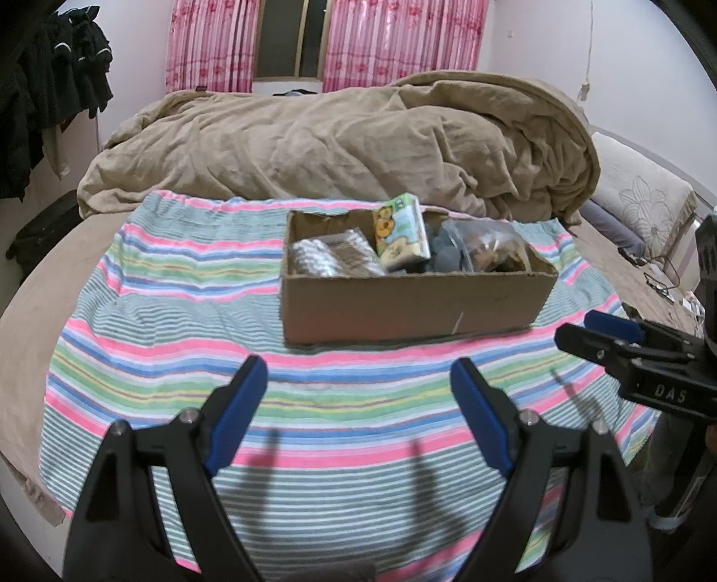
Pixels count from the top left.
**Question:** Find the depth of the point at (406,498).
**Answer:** 12.9 centimetres, roughly.

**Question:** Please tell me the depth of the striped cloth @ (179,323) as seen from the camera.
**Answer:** It's about 20.0 centimetres away.

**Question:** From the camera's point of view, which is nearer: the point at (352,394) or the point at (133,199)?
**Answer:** The point at (352,394) is closer to the camera.

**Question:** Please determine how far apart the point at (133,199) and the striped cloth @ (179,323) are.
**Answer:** 44.6 centimetres

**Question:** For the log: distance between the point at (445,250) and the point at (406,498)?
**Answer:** Straight line: 20.4 centimetres.

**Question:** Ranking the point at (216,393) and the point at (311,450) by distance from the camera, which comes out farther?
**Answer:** Farther: the point at (311,450)

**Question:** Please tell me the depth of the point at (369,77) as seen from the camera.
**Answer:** It's about 204.2 centimetres away.

